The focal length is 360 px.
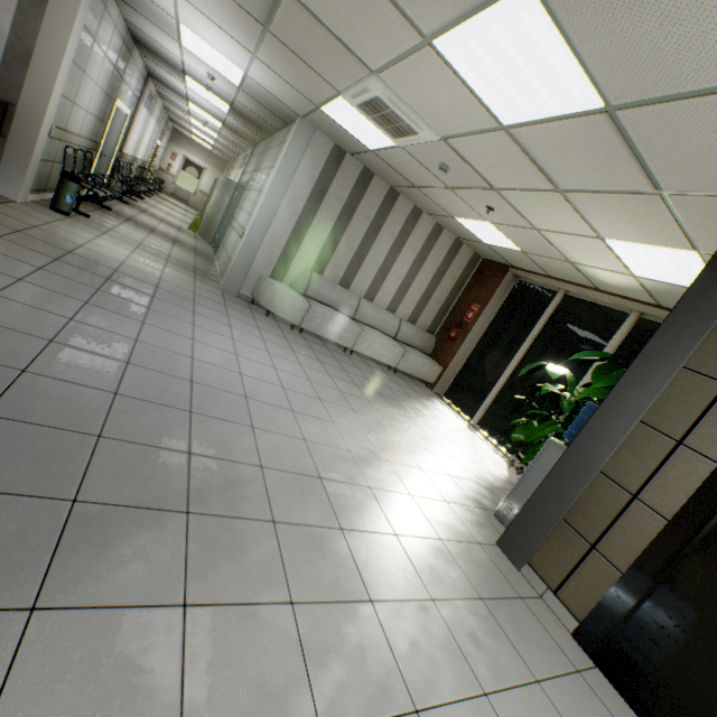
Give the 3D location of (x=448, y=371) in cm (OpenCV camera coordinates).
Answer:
(209, 30, 831)

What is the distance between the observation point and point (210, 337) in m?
4.29

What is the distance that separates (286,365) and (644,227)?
13.9 feet

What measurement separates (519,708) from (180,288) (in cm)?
584

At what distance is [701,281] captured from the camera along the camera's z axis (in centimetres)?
275

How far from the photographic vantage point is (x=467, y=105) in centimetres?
325

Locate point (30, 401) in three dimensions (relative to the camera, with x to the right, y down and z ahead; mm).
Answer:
(-1855, 244, 2029)

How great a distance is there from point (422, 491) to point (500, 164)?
358 centimetres

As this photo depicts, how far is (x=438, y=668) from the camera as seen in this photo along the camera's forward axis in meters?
1.84

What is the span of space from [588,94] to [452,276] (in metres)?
6.18

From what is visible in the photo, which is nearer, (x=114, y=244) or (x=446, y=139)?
(x=446, y=139)

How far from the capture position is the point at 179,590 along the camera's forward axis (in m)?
1.53

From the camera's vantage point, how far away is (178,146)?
1988cm

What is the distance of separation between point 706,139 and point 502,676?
3.44 meters

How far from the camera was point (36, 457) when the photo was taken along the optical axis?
5.71 feet

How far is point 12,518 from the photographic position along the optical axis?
1449 millimetres

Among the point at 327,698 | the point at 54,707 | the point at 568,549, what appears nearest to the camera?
the point at 54,707

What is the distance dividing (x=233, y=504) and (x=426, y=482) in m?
2.24

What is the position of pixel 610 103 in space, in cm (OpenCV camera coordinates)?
(167, -169, 238)

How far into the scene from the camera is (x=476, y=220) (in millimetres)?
6176

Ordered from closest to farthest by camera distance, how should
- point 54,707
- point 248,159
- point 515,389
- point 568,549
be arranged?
point 54,707
point 568,549
point 515,389
point 248,159

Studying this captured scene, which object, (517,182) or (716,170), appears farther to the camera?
(517,182)
